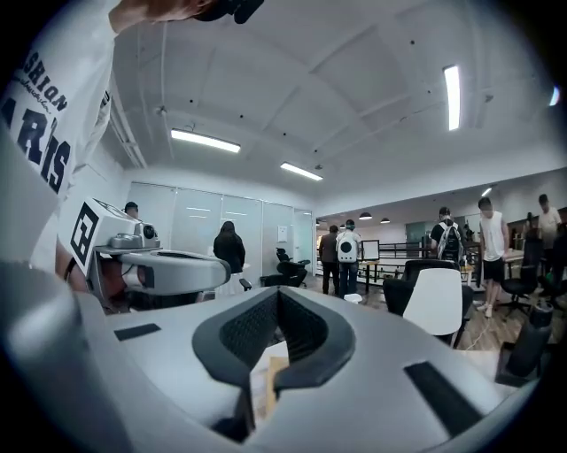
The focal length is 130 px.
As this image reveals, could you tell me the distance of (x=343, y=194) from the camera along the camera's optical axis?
401.7 centimetres

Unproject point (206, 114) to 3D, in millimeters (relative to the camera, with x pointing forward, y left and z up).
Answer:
(2058, 1511, 2211)

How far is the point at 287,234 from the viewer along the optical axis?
162.16 inches

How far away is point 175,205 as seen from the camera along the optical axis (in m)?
2.50

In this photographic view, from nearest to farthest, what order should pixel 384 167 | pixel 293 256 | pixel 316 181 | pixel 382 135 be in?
1. pixel 382 135
2. pixel 384 167
3. pixel 293 256
4. pixel 316 181

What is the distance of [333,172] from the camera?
435.1 centimetres

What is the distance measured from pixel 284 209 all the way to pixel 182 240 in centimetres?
288.8

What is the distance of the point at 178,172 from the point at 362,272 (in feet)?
18.14

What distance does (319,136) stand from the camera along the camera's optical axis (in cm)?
292.8

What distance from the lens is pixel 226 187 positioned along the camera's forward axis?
3193 mm

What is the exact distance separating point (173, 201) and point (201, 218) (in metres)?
0.76

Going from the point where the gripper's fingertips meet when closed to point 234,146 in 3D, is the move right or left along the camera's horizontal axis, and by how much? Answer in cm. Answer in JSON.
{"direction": "left", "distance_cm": 82.7}

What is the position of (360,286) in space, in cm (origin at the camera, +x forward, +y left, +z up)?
(309.0, -210.4, -168.6)

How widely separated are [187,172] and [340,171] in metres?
4.47

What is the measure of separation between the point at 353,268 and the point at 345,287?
453 millimetres

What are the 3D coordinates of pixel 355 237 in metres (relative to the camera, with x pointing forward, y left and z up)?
(2.430, -1.460, -0.280)

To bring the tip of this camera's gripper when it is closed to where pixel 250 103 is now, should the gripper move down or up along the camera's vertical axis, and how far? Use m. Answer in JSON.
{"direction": "up", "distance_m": 2.377}

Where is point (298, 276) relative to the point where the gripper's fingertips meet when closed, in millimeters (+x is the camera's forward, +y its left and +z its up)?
(1199, -177, -490)

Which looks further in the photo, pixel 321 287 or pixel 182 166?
pixel 321 287

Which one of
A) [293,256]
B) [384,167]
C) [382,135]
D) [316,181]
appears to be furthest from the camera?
[316,181]

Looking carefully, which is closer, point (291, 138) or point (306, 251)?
point (291, 138)

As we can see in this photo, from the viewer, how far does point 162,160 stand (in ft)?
7.59

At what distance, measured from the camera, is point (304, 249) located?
4456 mm

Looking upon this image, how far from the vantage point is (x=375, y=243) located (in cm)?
261.7

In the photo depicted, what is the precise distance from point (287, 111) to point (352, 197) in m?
2.92

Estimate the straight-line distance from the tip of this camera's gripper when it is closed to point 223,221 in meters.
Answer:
3.29
